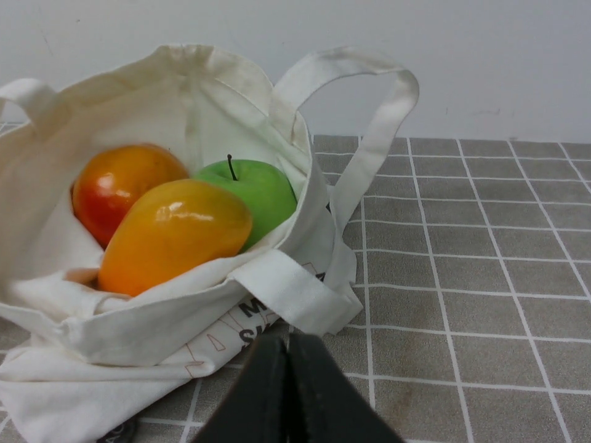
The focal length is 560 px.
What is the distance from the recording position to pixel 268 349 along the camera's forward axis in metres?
0.107

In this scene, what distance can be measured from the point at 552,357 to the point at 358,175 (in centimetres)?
15.7

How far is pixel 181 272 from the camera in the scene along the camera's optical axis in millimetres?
285

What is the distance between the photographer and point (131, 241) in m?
0.285

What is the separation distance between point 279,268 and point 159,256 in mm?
67

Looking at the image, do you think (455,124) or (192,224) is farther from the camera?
(455,124)

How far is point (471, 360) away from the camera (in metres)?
0.325

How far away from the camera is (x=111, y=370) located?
0.263 meters

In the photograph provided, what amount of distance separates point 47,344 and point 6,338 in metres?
0.085

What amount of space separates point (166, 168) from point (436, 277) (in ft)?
0.634

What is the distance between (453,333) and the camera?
0.341 metres

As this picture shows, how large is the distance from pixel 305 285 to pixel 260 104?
0.143 m

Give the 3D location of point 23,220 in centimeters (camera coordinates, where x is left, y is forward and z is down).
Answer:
(16.4, 32.9, -0.1)

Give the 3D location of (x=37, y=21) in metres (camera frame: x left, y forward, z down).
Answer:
(0.237, 0.501, -0.184)

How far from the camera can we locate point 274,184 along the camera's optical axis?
13.27 inches

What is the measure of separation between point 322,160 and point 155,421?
0.950 feet

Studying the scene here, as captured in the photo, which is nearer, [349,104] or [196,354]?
[196,354]

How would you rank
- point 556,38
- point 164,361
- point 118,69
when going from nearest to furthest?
1. point 164,361
2. point 118,69
3. point 556,38

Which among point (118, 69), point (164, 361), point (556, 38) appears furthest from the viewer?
point (556, 38)

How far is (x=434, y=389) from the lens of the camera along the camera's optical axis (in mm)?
306

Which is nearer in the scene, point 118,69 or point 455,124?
point 118,69

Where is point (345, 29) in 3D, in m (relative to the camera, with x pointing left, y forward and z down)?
(-0.042, 0.491, -0.167)

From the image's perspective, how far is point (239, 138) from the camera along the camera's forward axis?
37.7 centimetres
